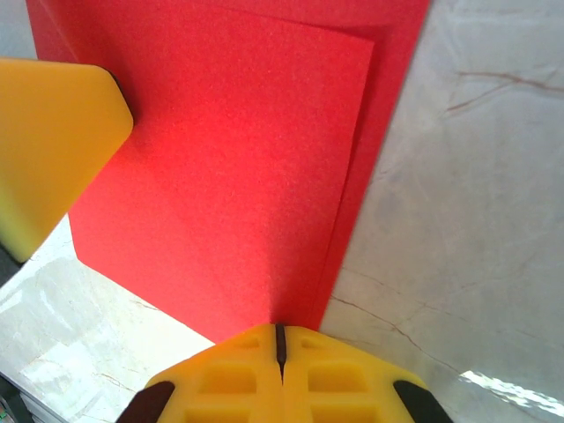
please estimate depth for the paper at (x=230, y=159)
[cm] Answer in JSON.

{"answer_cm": 7}

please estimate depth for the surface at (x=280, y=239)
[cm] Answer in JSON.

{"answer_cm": 8}

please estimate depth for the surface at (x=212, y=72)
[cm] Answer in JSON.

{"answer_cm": 7}

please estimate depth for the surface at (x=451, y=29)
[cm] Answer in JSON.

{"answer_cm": 5}

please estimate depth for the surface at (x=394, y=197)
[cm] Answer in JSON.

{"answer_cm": 6}

